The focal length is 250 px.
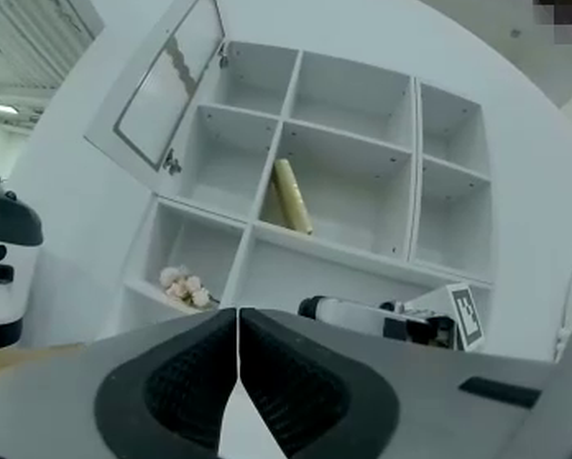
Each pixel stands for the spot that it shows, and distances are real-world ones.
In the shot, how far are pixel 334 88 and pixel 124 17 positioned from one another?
1663 millimetres

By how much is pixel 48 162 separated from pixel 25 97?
3545 millimetres

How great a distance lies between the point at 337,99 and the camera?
37.41 inches

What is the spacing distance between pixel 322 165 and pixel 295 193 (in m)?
0.259

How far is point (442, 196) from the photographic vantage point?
868 millimetres

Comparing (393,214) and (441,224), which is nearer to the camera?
(393,214)

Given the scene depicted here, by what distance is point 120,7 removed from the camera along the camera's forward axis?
112.2cm

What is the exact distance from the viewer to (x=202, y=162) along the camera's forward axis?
882 mm

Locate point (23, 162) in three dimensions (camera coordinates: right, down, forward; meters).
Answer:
(-1.466, -0.335, 0.884)

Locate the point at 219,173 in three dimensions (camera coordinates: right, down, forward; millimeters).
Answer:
(-251, -212, 901)

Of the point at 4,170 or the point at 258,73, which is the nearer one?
the point at 258,73

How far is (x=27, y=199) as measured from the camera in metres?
0.846

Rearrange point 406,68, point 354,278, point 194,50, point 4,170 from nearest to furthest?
point 194,50 < point 354,278 < point 406,68 < point 4,170

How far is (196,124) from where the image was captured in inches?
28.63

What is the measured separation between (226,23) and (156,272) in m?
0.909

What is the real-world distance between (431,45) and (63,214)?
2.177 meters

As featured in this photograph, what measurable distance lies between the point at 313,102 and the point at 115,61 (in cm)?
121.7

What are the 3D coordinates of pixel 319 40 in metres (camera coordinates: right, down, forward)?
(0.219, -0.978, 1.092)

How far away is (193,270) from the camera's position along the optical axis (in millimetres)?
816

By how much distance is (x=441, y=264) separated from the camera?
2.892ft

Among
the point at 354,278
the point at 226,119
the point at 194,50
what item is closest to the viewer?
the point at 194,50

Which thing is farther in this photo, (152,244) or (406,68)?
(406,68)

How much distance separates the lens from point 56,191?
2.854 feet
